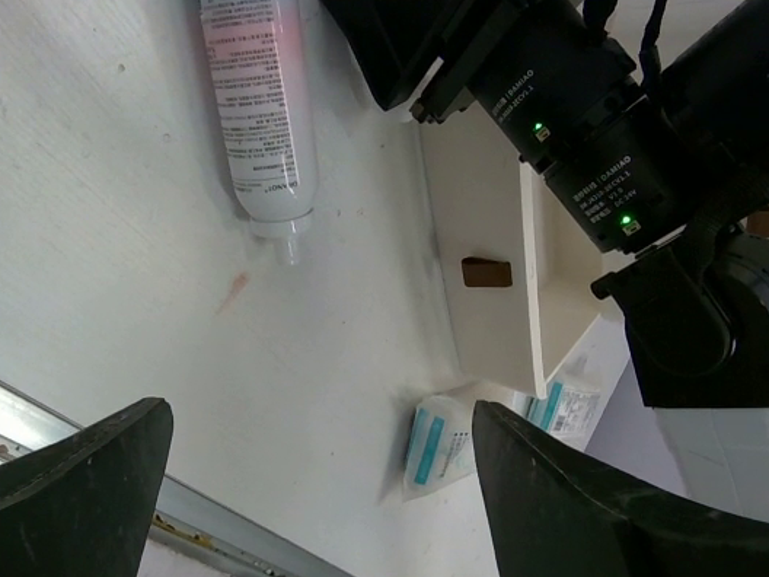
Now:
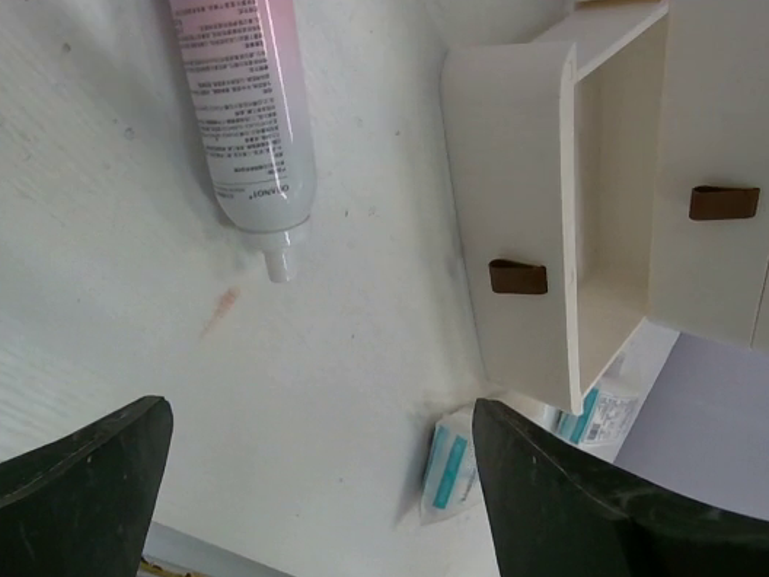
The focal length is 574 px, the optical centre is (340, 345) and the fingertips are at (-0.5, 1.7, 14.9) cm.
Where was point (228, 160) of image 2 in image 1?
[248, 160]
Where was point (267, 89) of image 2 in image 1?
[282, 103]
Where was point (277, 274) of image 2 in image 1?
[283, 259]
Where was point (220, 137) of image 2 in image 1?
[242, 141]
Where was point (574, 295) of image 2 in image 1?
[535, 288]
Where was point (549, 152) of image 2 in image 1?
[510, 163]
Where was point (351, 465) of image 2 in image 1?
[342, 440]
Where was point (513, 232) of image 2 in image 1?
[481, 233]
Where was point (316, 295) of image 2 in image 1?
[313, 282]
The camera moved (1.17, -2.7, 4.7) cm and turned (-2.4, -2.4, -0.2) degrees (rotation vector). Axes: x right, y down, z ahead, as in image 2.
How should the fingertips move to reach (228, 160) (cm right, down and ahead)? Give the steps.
Same point in image 1: (248, 160)
Lens distortion: small
With the camera's turn undone = (248, 160) rotated by (2.4, 2.4, 0.2) degrees = (272, 134)
Shift in x = 272 − 228 = 44 px
Pixels from centre = 272 − 340 = -68 px
Depth = (focal length × move right − pixels from centre × move ahead) / shift = (574 × 1.17 − (-68) × 4.7) / 44 = (671.58 − (-319.6)) / 44 = 991.18 / 44 = 22.5 cm
Right of the camera = (x − centre x) × depth / focal length = (228 − 340) × 22.5 / 574 = -4.4 cm
Down from the camera = (y − centre y) × depth / focal length = (160 − 345) × 22.5 / 574 = -7.3 cm
From the fingertips = (right, down, depth) − fingertips = (-4.4, -7.3, 22.5) − (-0.5, 1.7, 14.9) = (-3.9, -9.0, 7.6) cm
Would closing now pinch that exact spot? no
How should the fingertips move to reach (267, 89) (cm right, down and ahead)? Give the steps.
Same point in image 1: (282, 103)
Lens distortion: small
With the camera's turn undone = (282, 103) rotated by (2.4, 2.4, 0.2) degrees = (306, 75)
Shift in x = 306 − 267 = 39 px
Pixels from centre = 306 − 340 = -34 px
Depth = (focal length × move right − pixels from centre × move ahead) / shift = (574 × 1.17 − (-34) × 4.7) / 39 = (671.58 − (-159.8)) / 39 = 831.38 / 39 = 21.3 cm
Right of the camera = (x − centre x) × depth / focal length = (267 − 340) × 21.3 / 574 = -2.7 cm
Down from the camera = (y − centre y) × depth / focal length = (89 − 345) × 21.3 / 574 = -9.5 cm
From the fingertips = (right, down, depth) − fingertips = (-2.7, -9.5, 21.3) − (-0.5, 1.7, 14.9) = (-2.2, -11.2, 6.4) cm
Would closing now pinch that exact spot? no
